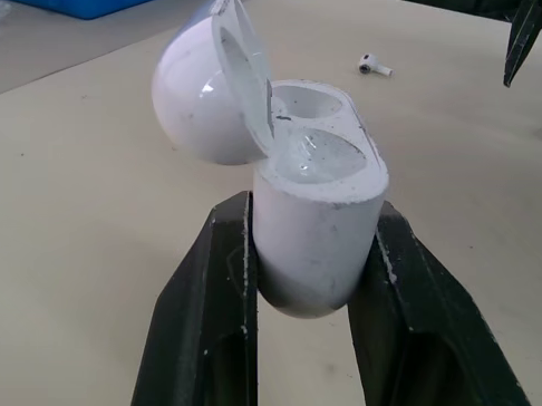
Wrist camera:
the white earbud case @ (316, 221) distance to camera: 6.2 cm
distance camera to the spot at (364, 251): 7.0 cm
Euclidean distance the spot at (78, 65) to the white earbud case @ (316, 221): 32.2 cm
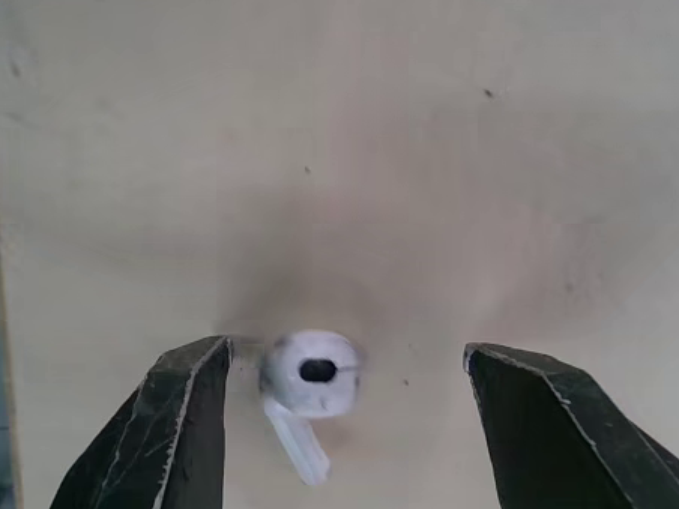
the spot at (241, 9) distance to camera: 8.7 cm
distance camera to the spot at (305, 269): 10.0 cm
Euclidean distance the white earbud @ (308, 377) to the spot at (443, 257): 3.1 cm
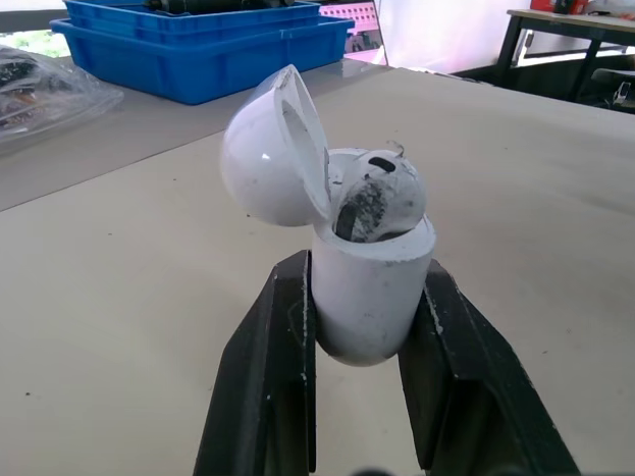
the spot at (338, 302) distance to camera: 6.7 cm
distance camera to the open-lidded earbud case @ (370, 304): 6.5 cm
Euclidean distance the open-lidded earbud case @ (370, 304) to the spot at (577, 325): 16.9 cm
